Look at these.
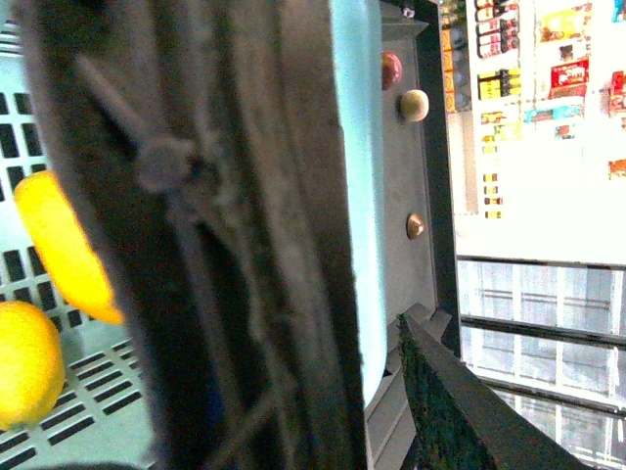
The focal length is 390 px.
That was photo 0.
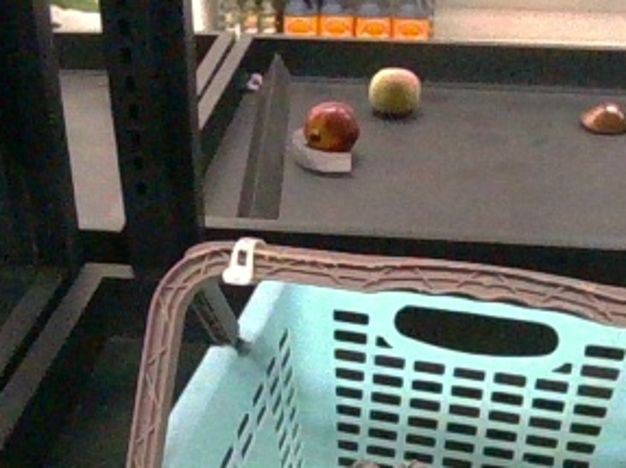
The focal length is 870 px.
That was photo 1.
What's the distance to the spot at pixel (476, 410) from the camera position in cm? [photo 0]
It's roughly 7.0 centimetres from the lens.

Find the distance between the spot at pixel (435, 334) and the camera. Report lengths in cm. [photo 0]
107.0 centimetres, roughly.

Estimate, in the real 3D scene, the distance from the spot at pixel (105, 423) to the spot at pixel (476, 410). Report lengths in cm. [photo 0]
Close to 24.9 centimetres.

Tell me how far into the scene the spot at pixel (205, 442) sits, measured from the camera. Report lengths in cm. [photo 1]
About 44.1 centimetres.

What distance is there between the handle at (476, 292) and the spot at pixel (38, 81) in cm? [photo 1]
56.1 centimetres

